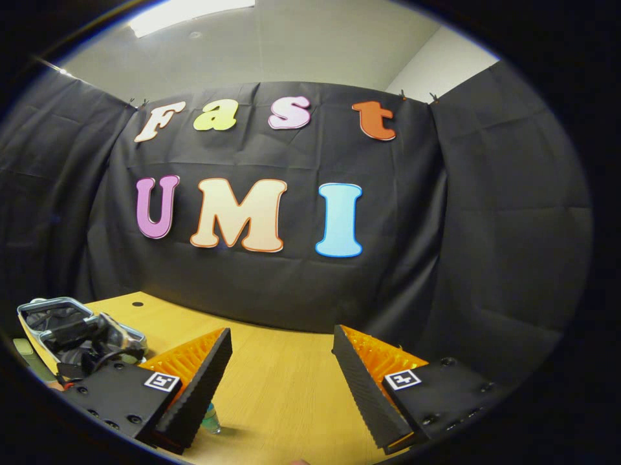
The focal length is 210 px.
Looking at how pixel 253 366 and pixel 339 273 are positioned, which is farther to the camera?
pixel 339 273

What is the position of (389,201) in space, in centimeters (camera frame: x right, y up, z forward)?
(32.1, 14.4, 79.3)

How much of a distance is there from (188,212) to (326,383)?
85.7 cm

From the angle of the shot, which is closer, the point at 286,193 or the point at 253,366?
the point at 253,366

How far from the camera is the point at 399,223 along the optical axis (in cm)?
78.3

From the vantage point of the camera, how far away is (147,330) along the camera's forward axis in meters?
0.470

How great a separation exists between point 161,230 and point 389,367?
93.1 cm

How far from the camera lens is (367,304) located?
782 mm

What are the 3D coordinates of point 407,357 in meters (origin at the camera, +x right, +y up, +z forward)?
(0.062, -0.083, 0.093)

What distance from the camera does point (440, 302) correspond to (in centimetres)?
72.8

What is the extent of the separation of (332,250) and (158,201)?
78.9 centimetres

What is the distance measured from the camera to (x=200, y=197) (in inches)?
29.51

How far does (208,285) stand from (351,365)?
2.585 feet

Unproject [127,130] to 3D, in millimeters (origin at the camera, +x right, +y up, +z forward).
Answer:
(-1129, 775, 759)

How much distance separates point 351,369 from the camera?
3.93 inches

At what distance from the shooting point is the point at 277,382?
40.9 cm

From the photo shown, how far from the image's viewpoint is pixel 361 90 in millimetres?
850

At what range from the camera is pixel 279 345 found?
621 millimetres

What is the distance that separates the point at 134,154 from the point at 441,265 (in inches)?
65.50

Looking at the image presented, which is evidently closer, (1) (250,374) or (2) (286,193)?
(1) (250,374)

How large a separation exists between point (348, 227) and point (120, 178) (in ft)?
3.922
